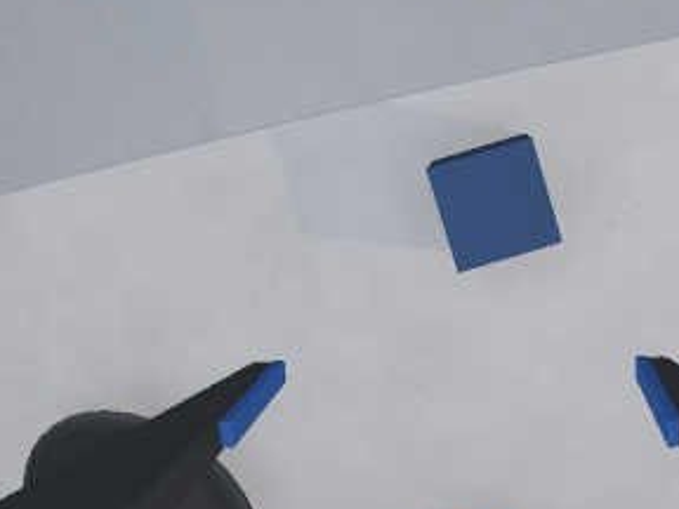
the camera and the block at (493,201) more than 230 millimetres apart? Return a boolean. true
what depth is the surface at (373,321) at about 493 millimetres
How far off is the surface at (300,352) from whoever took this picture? about 506 millimetres
